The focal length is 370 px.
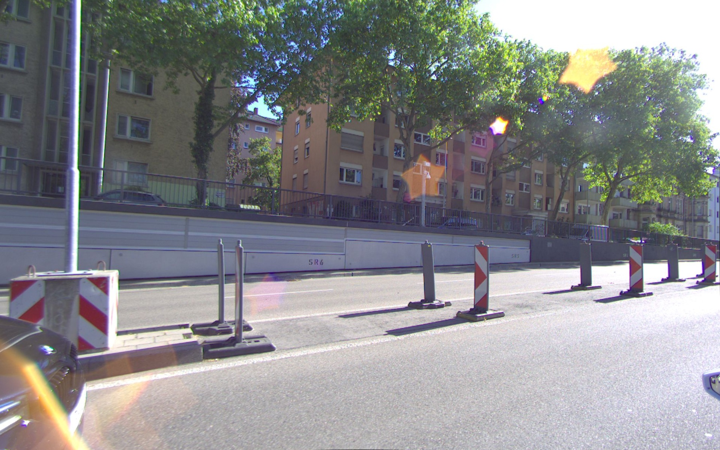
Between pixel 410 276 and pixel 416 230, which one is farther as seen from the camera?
pixel 416 230

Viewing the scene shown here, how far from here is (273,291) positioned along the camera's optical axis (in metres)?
9.21

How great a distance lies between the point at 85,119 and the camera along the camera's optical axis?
855 inches

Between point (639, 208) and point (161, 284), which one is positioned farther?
point (639, 208)

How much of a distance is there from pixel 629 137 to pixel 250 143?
146 feet

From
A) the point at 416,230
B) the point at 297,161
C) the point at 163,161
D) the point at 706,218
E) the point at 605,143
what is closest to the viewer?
the point at 416,230

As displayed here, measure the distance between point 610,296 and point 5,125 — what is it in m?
28.6

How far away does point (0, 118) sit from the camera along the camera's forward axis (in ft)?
65.7

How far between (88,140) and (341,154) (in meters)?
16.9

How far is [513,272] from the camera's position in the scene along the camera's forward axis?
48.1ft

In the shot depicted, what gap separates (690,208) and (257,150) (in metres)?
73.1

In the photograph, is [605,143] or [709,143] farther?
[709,143]

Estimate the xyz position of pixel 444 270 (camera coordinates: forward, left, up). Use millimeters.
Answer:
(15805, -3493, -1749)

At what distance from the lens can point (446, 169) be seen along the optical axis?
36232mm

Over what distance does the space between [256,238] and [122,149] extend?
15.4m

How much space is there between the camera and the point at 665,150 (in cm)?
3326

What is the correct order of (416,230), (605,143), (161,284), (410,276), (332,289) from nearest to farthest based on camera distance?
(332,289) → (161,284) → (410,276) → (416,230) → (605,143)

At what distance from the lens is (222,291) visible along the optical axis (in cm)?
920

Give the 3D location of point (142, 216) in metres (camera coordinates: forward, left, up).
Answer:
(11.56, 6.90, 0.35)

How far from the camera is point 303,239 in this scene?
46.9 feet

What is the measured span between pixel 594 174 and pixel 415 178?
2372cm

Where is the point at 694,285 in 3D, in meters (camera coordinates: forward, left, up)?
(10.45, -9.39, -1.56)

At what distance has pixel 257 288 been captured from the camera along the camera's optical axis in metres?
10.0
